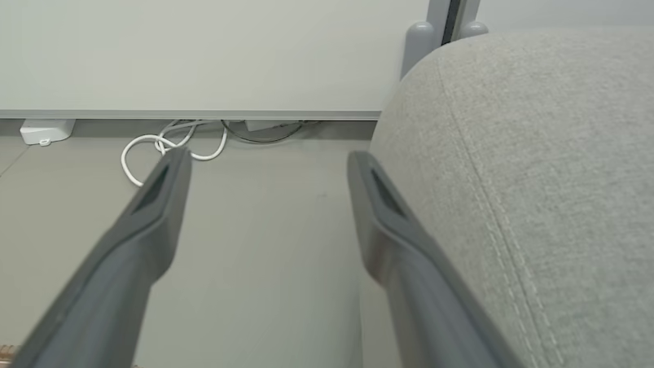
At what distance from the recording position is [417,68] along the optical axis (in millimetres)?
350

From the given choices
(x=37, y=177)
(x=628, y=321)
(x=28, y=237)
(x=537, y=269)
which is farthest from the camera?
(x=37, y=177)

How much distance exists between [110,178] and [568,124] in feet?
2.267

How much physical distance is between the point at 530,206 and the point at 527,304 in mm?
46

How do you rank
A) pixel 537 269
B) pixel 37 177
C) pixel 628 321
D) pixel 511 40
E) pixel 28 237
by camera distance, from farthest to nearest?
pixel 37 177 → pixel 28 237 → pixel 511 40 → pixel 537 269 → pixel 628 321

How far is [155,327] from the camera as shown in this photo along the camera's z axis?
49.4 centimetres

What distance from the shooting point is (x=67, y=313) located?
6.0 cm

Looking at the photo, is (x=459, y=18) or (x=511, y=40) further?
(x=459, y=18)

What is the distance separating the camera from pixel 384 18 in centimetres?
59.4

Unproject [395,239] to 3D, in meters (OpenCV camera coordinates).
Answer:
(0.013, 0.010, 0.079)

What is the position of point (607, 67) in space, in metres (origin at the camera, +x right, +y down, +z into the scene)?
(0.170, -0.071, 0.255)

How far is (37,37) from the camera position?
0.589 m

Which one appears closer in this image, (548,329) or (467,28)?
(548,329)

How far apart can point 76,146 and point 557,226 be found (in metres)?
0.819

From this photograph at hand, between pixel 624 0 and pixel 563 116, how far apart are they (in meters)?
0.515

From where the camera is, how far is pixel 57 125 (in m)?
0.735

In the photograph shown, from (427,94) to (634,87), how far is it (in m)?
0.116

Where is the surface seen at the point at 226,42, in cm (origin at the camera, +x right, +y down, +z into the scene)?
(-16.1, -22.8, 61.1)

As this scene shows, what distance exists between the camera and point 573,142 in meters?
0.207

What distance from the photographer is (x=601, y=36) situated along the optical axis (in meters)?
0.300

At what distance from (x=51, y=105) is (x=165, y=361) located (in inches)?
21.03

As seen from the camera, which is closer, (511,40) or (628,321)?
(628,321)

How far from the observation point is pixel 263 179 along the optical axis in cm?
69.4
